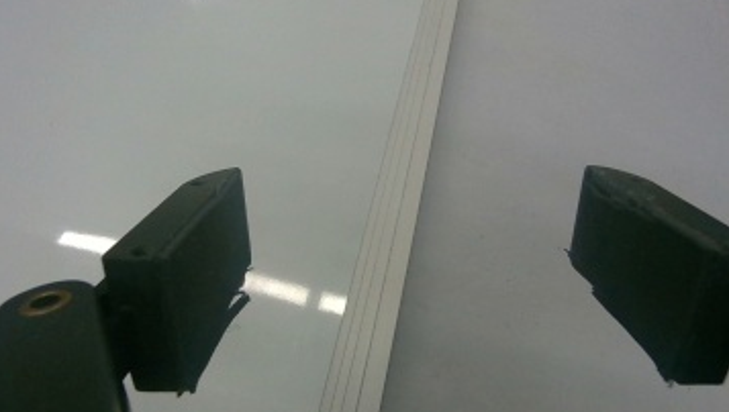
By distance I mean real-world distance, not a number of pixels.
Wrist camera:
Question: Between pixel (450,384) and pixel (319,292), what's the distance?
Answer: Approx. 5.2 cm.

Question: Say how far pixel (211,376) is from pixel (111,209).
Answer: Approx. 7.7 cm.

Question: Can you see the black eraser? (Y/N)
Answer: N.

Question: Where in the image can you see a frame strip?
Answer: (411,188)

